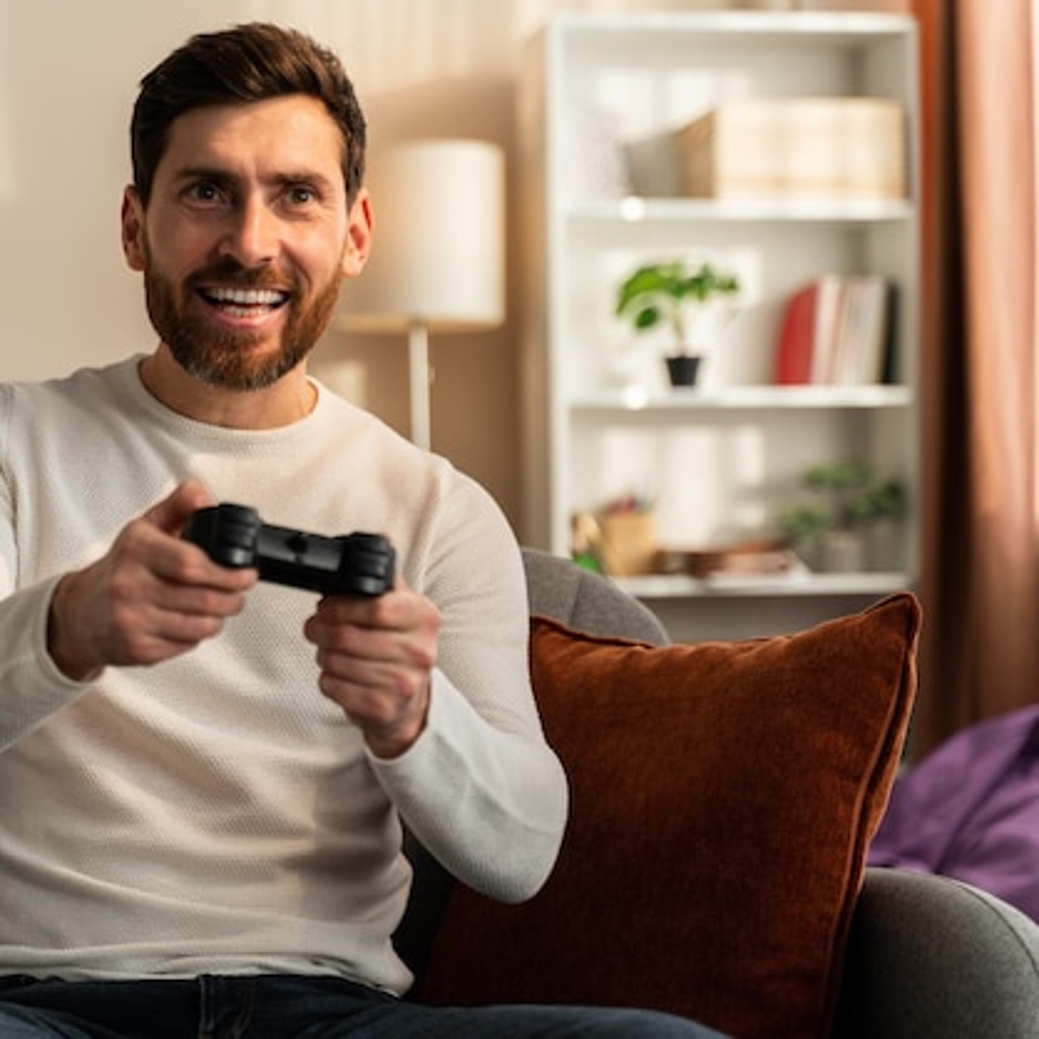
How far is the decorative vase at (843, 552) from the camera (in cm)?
435.9
